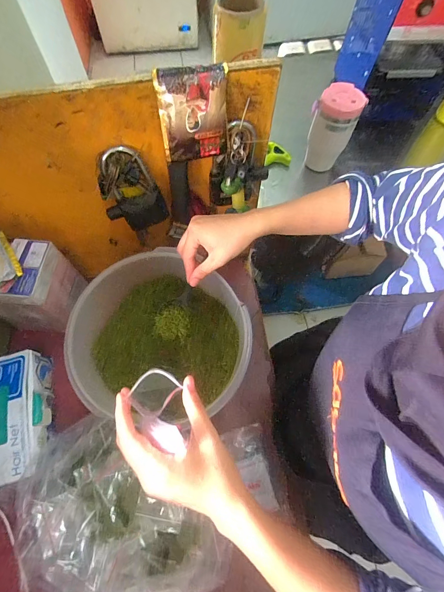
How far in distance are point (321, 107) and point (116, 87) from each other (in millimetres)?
473

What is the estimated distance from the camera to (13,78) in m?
0.60

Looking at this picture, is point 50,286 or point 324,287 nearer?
point 50,286

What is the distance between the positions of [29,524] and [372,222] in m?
0.64

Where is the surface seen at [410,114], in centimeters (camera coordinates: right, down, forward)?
(49.9, -49.2, 82.4)

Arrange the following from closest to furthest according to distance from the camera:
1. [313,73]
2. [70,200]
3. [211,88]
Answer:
[211,88] → [70,200] → [313,73]

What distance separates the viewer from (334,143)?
0.68 metres

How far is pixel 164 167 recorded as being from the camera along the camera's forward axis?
17.44 inches

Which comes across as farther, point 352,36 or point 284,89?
point 284,89

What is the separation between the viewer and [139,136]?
0.39 meters

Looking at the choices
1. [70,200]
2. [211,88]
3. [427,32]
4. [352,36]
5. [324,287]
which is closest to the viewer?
[211,88]

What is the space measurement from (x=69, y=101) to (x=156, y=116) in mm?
103

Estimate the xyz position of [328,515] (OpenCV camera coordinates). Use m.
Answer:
(0.168, 0.350, 0.516)

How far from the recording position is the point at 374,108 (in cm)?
80.4

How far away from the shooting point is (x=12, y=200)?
0.45 meters

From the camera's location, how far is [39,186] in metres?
0.44

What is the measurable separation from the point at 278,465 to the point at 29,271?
0.53 meters

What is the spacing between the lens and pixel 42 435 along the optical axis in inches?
19.80

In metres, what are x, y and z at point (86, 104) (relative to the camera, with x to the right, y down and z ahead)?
(-0.165, -0.232, 0.341)

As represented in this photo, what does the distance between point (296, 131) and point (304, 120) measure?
40mm

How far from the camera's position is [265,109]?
0.39m

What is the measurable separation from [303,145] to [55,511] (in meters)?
1.22
